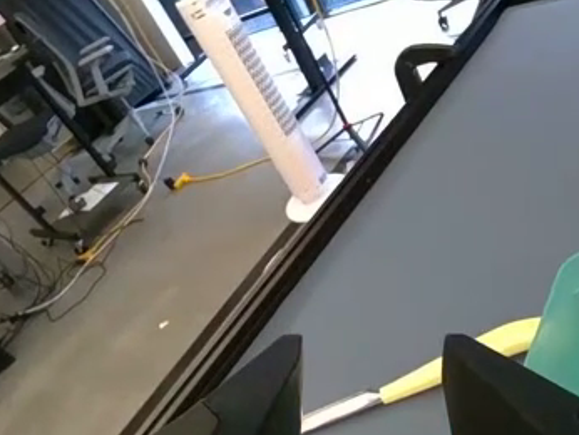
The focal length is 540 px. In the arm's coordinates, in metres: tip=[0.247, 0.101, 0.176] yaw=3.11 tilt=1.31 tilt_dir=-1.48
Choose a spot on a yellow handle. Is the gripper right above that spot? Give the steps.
Yellow handle: at (404, 387)
Spot straight below the gripper: below the picture
Error right in the picture: about -0.036 m
Error up in the picture: about 0.140 m
Picture right, in the arm's axes = (cos(yaw), sin(yaw)) = (cos(3.11), sin(3.11)) = (-1.000, 0.032)
Picture up, in the arm's axes = (-sin(yaw), cos(yaw)) = (-0.032, -1.000)
Move = error right * picture right + error up * picture up = -0.036 * (-1.000, 0.032) + 0.140 * (-0.032, -1.000) = (0.032, -0.141) m
Goal = tip + move = (0.247, 0.101) + (0.032, -0.141) = (0.279, -0.040) m
Length of the move = sqrt(0.032^2 + (-0.141)^2) = 0.145 m
Lined up (within 0.02 m)? 0.145 >= 0.02, so no
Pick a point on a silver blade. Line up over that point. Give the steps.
Silver blade: at (362, 400)
Spot straight below the gripper: below the picture
Error right in the picture: about -0.064 m
Error up in the picture: about 0.141 m
Picture right, in the arm's axes = (cos(yaw), sin(yaw)) = (cos(3.11), sin(3.11)) = (-1.000, 0.032)
Picture up, in the arm's axes = (-sin(yaw), cos(yaw)) = (-0.032, -1.000)
Move = error right * picture right + error up * picture up = -0.064 * (-1.000, 0.032) + 0.141 * (-0.032, -1.000) = (0.059, -0.143) m
Goal = tip + move = (0.247, 0.101) + (0.059, -0.143) = (0.306, -0.042) m
Length of the move = sqrt(0.059^2 + (-0.143)^2) = 0.155 m
Lined up before moving (within 0.02 m)? 0.155 >= 0.02, so no
